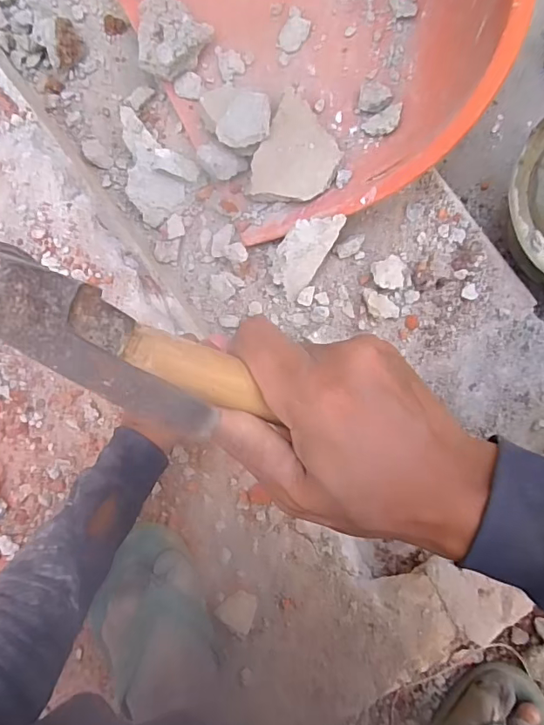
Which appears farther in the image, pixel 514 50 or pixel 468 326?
pixel 468 326

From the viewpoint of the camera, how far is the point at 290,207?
62.8cm

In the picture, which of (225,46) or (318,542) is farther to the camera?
(225,46)

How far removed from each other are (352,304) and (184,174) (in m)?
0.272

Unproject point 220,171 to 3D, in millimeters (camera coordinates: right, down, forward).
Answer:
(-66, -243, 619)

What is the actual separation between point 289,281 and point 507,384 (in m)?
0.306

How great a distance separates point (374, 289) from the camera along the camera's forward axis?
616mm

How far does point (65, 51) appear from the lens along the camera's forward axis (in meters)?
0.648

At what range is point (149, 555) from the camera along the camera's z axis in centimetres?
45.7

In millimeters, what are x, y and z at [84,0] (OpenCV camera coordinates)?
(-265, -511, 687)

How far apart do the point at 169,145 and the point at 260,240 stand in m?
0.187

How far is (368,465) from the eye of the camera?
19.4cm

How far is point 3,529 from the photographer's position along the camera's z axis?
489 millimetres

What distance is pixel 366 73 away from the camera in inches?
24.98

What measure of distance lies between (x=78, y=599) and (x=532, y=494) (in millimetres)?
302

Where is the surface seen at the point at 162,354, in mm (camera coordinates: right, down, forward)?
(-38, -3, 170)

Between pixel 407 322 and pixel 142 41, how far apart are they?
0.497m

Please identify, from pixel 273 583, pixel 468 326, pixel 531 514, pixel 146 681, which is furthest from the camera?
pixel 468 326

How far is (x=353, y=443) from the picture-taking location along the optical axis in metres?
0.189

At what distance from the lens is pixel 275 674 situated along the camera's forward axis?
0.471m

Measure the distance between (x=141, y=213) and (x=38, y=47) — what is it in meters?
0.285

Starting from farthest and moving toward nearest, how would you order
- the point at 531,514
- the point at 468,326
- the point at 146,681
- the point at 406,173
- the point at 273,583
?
the point at 468,326 → the point at 406,173 → the point at 273,583 → the point at 146,681 → the point at 531,514
